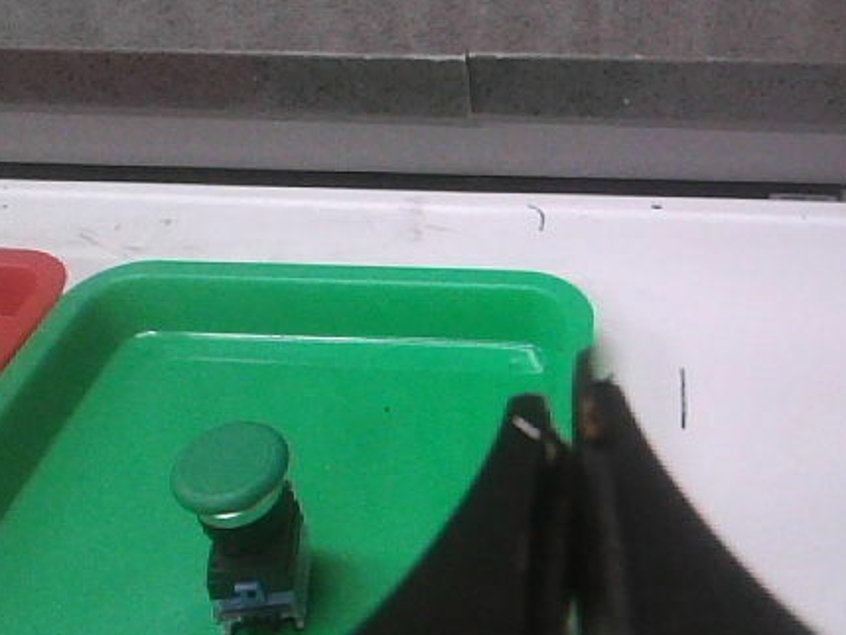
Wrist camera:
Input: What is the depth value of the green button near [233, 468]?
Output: Approximately 31.9 cm.
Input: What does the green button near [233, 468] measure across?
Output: Probably around 3.6 cm.
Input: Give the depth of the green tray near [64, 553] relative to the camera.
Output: The green tray near [64, 553] sits about 38.0 cm away.
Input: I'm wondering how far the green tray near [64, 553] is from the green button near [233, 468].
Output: Approximately 11.6 cm.
